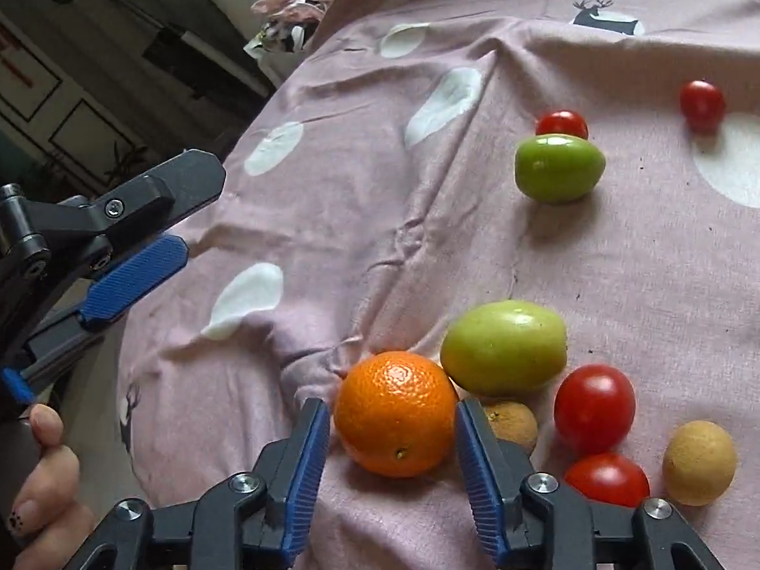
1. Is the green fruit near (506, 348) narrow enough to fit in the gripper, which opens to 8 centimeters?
Yes.
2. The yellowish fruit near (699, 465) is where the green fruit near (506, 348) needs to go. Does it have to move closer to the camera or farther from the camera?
Closer.
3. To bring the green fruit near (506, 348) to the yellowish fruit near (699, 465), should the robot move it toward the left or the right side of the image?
Right.
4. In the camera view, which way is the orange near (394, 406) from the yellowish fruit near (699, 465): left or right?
Left.
